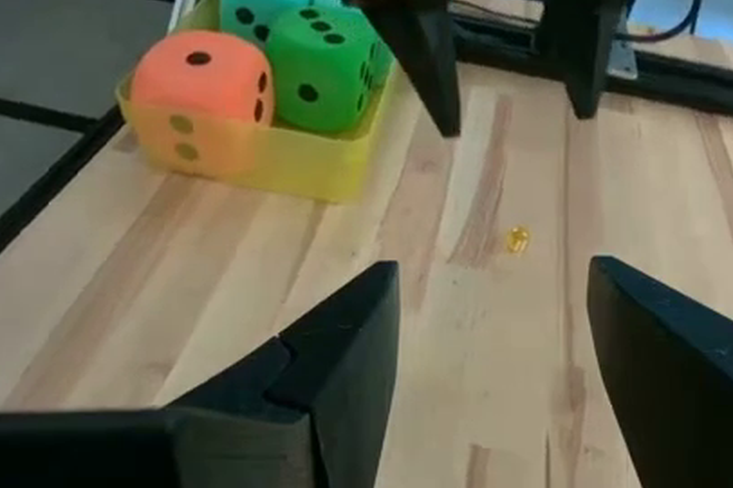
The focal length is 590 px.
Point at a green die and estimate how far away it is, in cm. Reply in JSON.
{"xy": [322, 42], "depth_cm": 45.4}
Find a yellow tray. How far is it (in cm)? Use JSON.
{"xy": [282, 159], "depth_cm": 42.3}
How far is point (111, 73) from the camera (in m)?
1.966
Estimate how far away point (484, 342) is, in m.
0.381
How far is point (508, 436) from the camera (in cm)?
33.6
